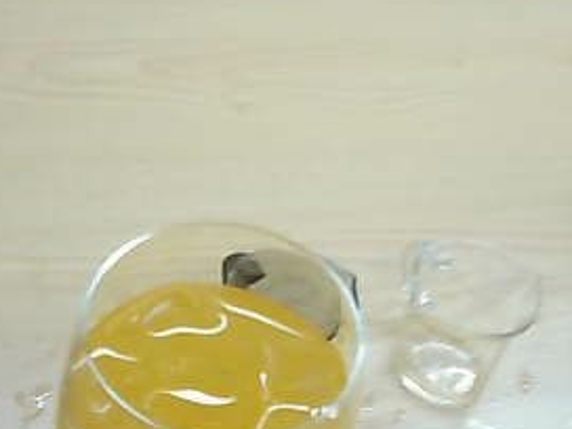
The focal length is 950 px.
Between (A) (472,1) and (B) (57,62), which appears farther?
(A) (472,1)

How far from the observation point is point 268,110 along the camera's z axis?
59.2cm

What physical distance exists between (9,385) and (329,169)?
22.6 cm

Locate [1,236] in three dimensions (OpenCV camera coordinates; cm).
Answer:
(-14.3, 1.2, 48.8)

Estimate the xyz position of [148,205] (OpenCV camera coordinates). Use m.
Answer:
(-0.074, -0.005, 0.520)

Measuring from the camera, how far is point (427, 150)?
590 millimetres

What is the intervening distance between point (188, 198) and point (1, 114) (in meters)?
0.119

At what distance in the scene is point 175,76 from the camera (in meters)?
0.601

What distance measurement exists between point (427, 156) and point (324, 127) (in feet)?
0.216

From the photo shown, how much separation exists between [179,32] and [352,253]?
209mm

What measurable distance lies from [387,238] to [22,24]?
270 millimetres

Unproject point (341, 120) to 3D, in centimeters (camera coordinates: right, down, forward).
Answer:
(3.5, -5.8, 59.6)

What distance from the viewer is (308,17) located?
0.669 metres

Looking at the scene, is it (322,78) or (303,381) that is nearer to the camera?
(303,381)

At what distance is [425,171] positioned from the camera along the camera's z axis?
57.5 cm

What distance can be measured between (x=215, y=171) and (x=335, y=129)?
87 millimetres

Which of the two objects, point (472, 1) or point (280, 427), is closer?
point (280, 427)

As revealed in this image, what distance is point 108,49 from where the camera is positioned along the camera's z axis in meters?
0.609

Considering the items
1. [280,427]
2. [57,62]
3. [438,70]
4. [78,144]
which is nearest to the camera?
[280,427]

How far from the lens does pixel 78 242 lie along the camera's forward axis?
0.493 meters

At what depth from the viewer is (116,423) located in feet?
0.711

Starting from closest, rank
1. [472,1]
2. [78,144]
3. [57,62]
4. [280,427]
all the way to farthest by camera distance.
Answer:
[280,427]
[78,144]
[57,62]
[472,1]

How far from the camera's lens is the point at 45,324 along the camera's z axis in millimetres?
454
